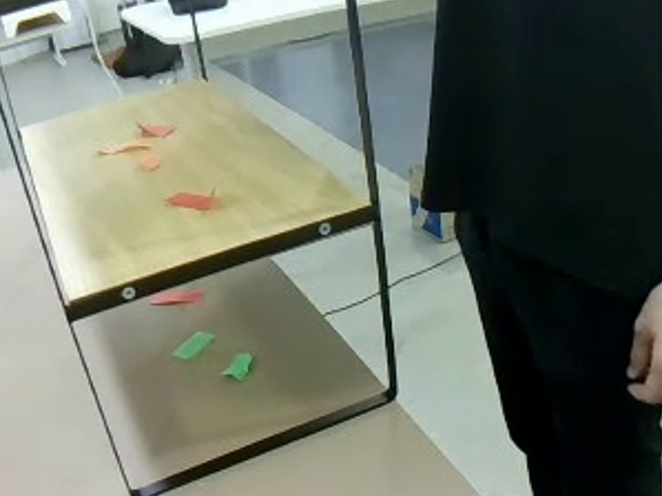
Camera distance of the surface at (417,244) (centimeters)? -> 258.5
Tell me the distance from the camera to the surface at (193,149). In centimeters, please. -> 64.5
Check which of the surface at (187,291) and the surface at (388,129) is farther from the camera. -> surface at (388,129)
